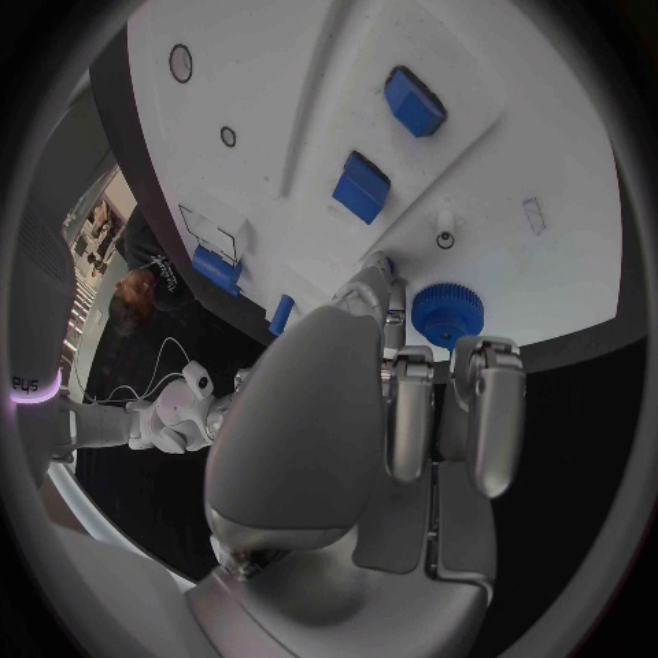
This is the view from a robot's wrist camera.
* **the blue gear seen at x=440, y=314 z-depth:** 125 millimetres.
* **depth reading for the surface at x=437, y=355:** 212 millimetres.
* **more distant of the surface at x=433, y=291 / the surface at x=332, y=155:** The surface at x=433, y=291.
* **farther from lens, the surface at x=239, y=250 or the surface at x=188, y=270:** The surface at x=188, y=270.
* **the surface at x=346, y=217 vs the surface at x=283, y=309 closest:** The surface at x=346, y=217.
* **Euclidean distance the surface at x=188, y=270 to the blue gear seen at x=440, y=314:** 493 millimetres.
